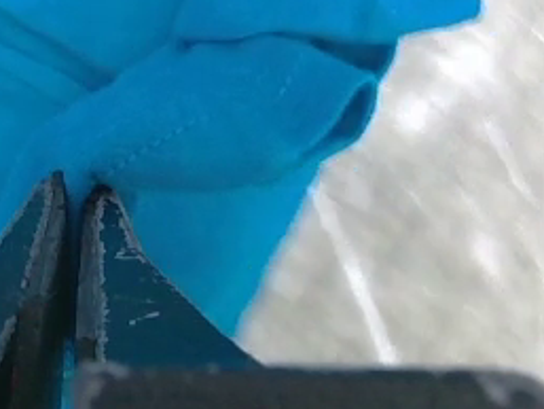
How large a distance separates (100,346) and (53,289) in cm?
1.8

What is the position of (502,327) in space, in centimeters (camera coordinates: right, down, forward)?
(8.0, 4.2, 32.0)

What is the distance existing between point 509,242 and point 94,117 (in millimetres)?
210

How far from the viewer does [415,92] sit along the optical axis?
1.006 feet

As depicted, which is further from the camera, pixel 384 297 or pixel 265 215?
pixel 384 297

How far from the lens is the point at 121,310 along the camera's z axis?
90 millimetres

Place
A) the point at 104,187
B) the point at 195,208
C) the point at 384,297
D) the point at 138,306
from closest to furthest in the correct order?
the point at 138,306
the point at 104,187
the point at 195,208
the point at 384,297

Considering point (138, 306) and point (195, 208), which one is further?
point (195, 208)

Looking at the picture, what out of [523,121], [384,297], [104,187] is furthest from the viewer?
[523,121]

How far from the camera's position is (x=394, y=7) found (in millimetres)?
154

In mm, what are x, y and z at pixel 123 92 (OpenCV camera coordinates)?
(-28, -21, 154)

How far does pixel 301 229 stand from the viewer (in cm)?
28.5

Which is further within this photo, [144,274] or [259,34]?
[259,34]

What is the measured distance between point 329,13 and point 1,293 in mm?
89

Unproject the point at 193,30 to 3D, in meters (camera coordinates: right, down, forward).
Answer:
(-0.015, -0.034, 0.159)

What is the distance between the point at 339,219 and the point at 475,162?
0.06m

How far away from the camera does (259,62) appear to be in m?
0.15

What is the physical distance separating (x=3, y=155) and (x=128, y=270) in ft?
0.48

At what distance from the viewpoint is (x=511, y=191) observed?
0.32m

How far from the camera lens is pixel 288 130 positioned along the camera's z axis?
152 millimetres

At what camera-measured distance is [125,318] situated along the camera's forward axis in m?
0.09

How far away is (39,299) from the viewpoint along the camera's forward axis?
9.1 cm

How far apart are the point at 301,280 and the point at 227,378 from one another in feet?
0.83
